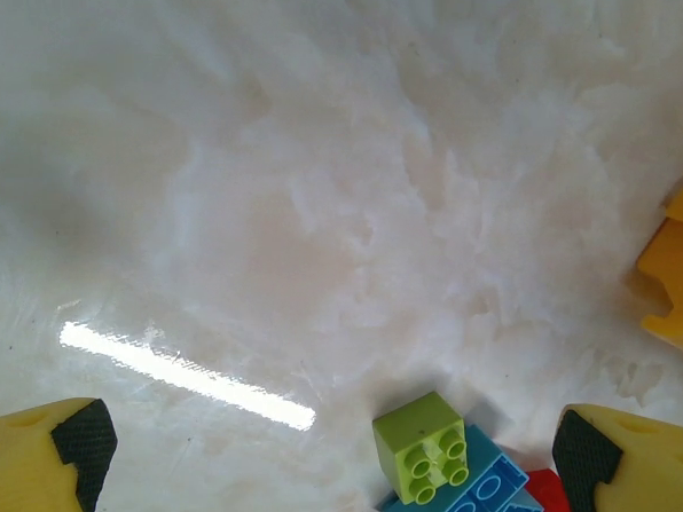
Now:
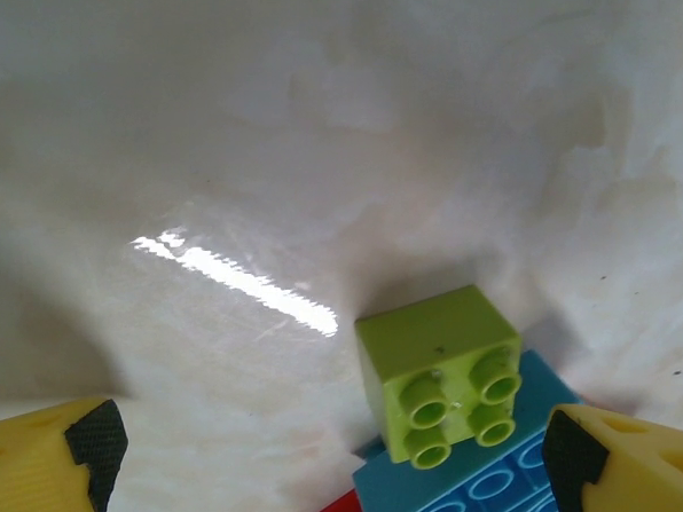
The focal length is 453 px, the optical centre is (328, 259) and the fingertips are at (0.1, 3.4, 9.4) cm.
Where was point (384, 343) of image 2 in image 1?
[391, 432]
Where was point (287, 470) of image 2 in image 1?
out of view
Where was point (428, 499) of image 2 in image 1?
out of view
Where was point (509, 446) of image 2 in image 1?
[468, 484]
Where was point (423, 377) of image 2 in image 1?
[415, 448]
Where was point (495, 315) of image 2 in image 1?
[449, 407]
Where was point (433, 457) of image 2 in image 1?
[426, 496]
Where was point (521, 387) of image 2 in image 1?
[467, 448]
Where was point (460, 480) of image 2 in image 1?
[443, 511]
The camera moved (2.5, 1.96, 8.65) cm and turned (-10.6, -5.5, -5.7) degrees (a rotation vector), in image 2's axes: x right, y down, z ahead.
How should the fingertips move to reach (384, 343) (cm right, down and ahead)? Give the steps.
Same point in image 1: (391, 432)
Lens distortion: small
With the camera's turn undone = (391, 432) rotated by (10.6, 5.5, 5.7) degrees = (419, 351)
Parallax in x = 419 - 384 = 35 px
Pixels from centre = 419 - 328 = 91 px
Depth = (focal length · move right - pixels from centre · move ahead) / parallax = (453 · 2.5 - 91 · 8.65) / 35 = (1132.5 - 787.15) / 35 = 345.35 / 35 = 9.9 cm
Right of the camera = (x - centre x) · depth / focal length = (384 - 328) · 9.9 / 453 = 1.2 cm
Down from the camera = (y - centre y) · depth / focal length = (343 - 259) · 9.9 / 453 = 1.8 cm
Offset = (right, down, depth) - fingertips = (1.2, 1.8, 9.9) - (0.1, 3.4, 9.4) = (1.1, -1.6, 0.5) cm
Between the fingers? maybe
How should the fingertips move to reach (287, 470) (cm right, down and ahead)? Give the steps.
Same point in image 1: out of view, so can't triangulate
Depth by eye ≈ 13.1 cm
Right of the camera = (x - centre x) · depth / focal length = (287 - 328) · 13.1 / 453 = -1.2 cm
Down from the camera = (y - centre y) · depth / focal length = (470 - 259) · 13.1 / 453 = 6.1 cm
Offset = (right, down, depth) - fingertips = (-1.2, 6.1, 13.1) - (0.1, 3.4, 9.4) = (-1.3, 2.7, 3.7) cm
Between the fingers? no
